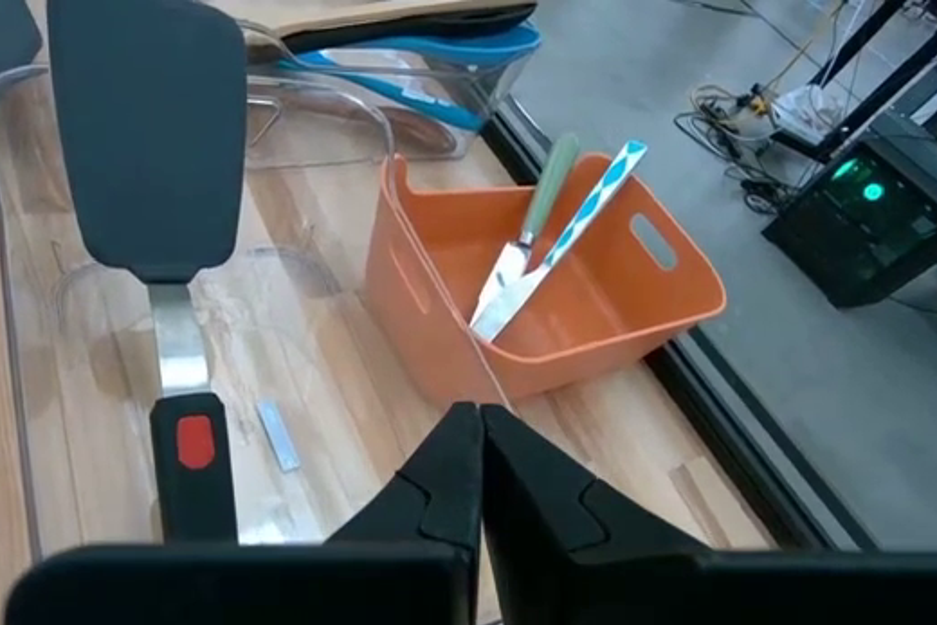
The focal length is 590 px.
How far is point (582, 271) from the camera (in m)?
0.447
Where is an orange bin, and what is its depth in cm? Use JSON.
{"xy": [633, 287], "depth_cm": 41.5}
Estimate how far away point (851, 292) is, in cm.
237.6
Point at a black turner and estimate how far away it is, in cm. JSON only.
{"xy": [148, 54], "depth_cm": 24.0}
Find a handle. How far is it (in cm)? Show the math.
Location: (190, 420)
Endpoints: (155, 473), (229, 466)
Apparent size = √((229 − 155)² + (473 − 466)²) = 74 px
Physical size ≈ 2.5 cm
Depth = focal length × physical size ÷ apparent size = 590 × 2.5 ÷ 74 = 19.9 cm
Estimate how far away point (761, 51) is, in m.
3.861
